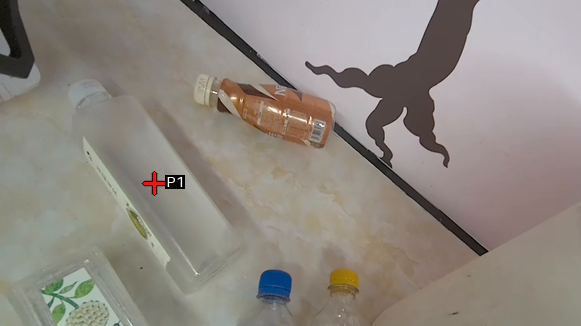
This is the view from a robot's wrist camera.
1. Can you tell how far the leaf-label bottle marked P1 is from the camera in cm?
Approx. 29.4 centimeters.
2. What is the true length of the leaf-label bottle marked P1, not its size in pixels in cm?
Approx. 20.5 centimeters.
